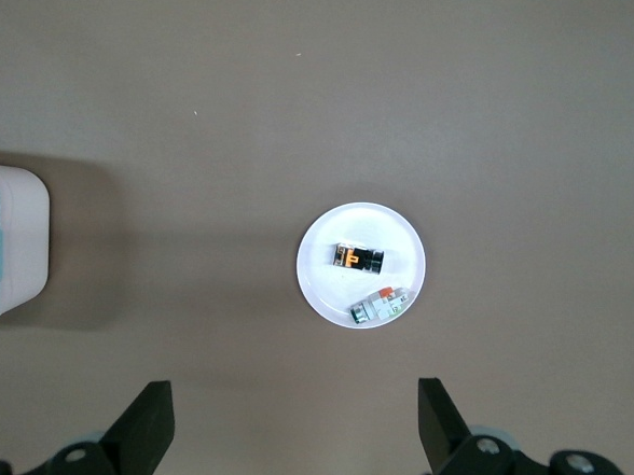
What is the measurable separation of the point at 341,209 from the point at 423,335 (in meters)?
0.229

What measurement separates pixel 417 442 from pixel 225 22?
69.0 cm

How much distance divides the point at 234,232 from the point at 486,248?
37.3cm

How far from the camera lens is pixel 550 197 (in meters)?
0.598

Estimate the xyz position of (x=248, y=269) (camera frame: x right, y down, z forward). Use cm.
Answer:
(-10.2, 4.8, 62.5)

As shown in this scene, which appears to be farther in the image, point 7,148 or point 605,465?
point 7,148

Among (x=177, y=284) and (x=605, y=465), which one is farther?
(x=177, y=284)

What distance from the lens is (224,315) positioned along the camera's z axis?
63.4 cm

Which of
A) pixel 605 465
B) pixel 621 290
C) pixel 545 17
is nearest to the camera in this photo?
pixel 605 465

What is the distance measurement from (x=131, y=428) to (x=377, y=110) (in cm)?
54.5

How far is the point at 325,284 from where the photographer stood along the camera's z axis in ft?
2.037

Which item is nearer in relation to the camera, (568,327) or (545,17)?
(545,17)

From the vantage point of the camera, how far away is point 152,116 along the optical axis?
1.972 feet

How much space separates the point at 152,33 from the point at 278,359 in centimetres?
50.9

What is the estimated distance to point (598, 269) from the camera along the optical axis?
1.995 feet

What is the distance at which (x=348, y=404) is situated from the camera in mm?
646

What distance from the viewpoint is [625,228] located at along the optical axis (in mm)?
599

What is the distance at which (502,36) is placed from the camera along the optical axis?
1.879 feet

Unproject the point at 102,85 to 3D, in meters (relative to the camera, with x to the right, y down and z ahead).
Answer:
(-0.308, -0.219, 0.598)

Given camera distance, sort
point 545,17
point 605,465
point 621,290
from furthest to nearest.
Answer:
point 621,290, point 545,17, point 605,465

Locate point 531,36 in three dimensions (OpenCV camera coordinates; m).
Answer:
(0.299, -0.282, 0.572)

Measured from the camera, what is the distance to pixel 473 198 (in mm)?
602

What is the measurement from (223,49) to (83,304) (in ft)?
1.428
